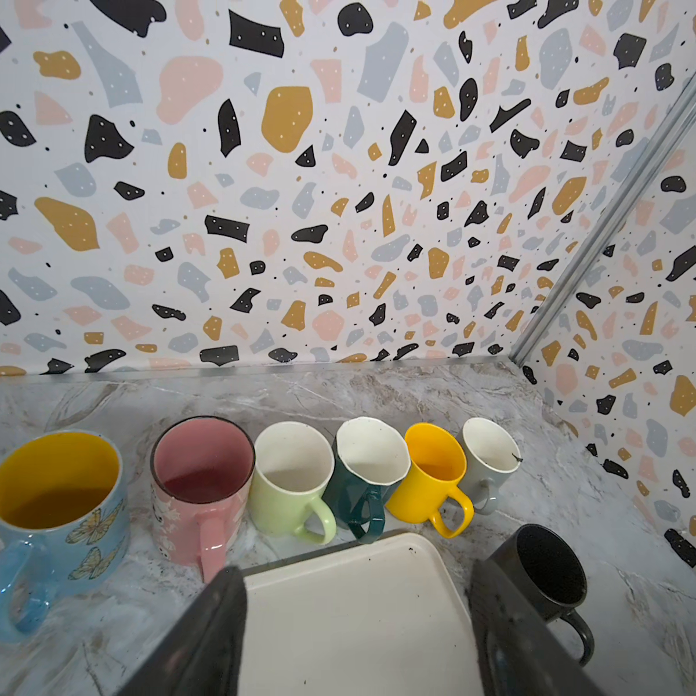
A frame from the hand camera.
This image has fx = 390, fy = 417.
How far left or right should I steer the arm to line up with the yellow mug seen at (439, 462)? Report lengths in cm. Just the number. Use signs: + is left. -10.7
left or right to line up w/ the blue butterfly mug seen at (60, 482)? left
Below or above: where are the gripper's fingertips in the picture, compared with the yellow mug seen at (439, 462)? below
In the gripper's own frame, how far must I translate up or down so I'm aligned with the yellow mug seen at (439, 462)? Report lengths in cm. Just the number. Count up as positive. -24.4
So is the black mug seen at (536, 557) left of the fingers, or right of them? right
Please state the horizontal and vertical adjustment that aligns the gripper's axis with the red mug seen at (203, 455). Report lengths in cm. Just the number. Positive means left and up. [15.3, -16.2]
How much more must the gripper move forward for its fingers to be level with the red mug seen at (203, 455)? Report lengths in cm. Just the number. 25.1
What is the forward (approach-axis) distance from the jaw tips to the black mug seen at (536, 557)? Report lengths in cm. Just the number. 24.6
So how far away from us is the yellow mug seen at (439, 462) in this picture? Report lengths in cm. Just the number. 50.6
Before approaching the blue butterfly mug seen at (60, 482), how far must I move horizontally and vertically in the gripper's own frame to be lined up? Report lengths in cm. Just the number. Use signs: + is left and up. [25.9, -15.0]
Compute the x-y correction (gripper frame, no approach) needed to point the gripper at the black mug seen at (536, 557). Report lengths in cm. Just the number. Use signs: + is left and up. [-20.6, -29.8]
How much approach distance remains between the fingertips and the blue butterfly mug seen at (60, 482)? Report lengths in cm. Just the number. 20.4
